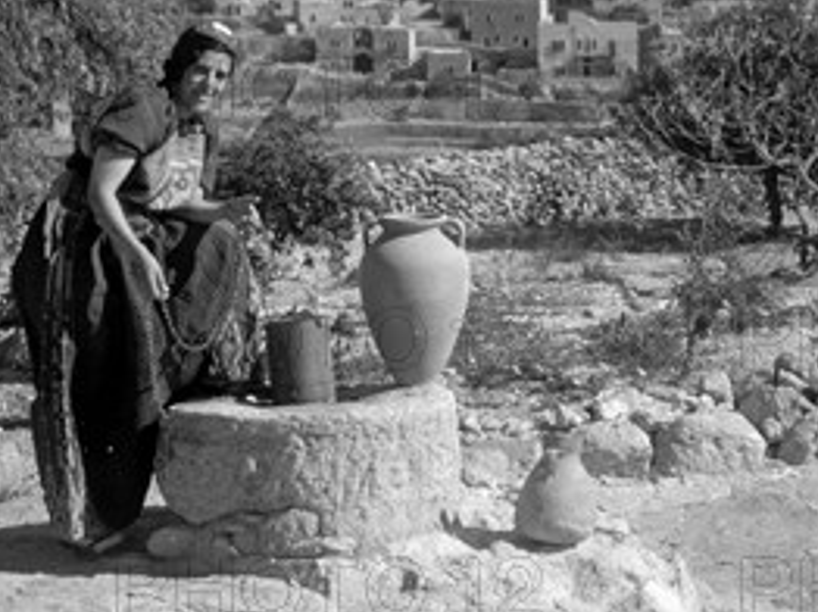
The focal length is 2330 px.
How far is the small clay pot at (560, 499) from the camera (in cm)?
850.8
